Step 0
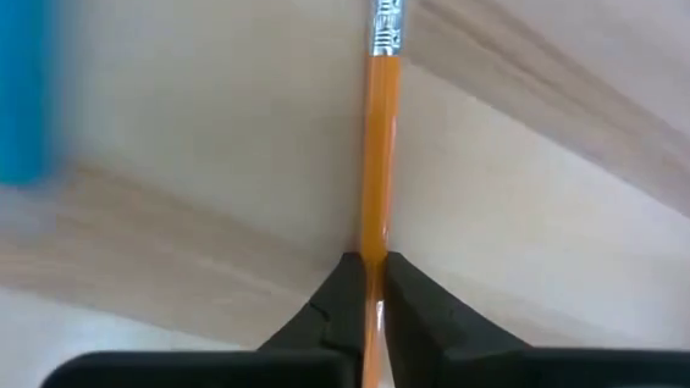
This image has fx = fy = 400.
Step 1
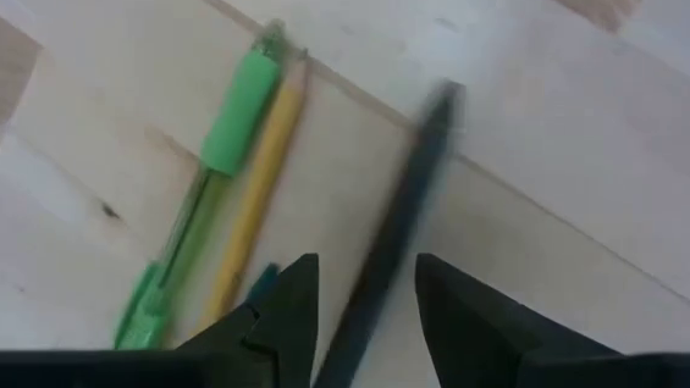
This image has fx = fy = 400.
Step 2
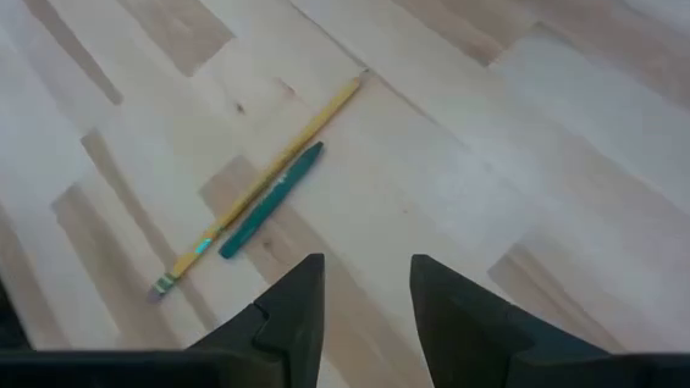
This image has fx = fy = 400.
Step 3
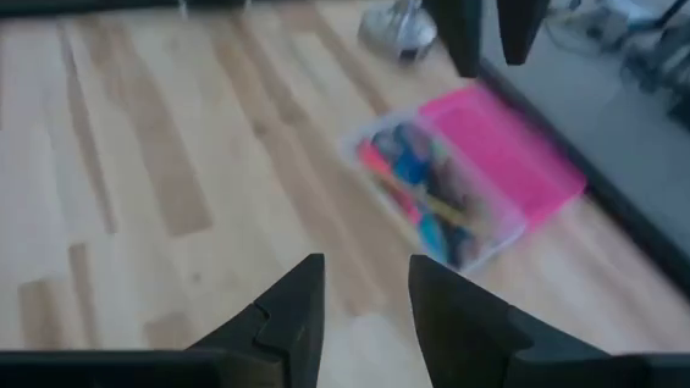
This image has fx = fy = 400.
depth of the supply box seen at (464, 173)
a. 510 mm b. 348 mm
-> a. 510 mm
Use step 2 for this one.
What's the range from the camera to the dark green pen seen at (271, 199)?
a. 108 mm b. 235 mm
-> b. 235 mm
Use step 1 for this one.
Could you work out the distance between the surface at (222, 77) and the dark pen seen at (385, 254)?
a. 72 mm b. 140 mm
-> a. 72 mm
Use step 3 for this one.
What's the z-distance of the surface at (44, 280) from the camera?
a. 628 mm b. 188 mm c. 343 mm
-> c. 343 mm
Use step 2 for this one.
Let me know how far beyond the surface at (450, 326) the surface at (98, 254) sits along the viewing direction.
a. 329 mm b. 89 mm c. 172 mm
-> c. 172 mm
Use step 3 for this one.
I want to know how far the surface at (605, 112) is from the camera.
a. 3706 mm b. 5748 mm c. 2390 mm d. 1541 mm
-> c. 2390 mm
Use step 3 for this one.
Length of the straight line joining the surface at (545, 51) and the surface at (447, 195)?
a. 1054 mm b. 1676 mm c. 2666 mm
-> c. 2666 mm
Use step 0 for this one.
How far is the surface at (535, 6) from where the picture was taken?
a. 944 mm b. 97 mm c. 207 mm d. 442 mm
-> b. 97 mm
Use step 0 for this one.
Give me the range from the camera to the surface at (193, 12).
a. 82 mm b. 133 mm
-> a. 82 mm
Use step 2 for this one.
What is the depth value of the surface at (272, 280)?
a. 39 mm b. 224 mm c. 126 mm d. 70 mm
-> b. 224 mm
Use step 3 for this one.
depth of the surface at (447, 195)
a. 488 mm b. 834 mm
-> a. 488 mm
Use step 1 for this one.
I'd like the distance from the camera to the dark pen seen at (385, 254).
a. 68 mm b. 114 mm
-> b. 114 mm
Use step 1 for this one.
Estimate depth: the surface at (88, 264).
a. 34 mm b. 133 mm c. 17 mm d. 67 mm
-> b. 133 mm
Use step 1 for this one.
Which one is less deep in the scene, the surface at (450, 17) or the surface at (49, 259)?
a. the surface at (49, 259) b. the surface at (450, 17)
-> b. the surface at (450, 17)
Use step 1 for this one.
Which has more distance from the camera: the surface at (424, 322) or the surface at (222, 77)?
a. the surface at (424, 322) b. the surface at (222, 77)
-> b. the surface at (222, 77)
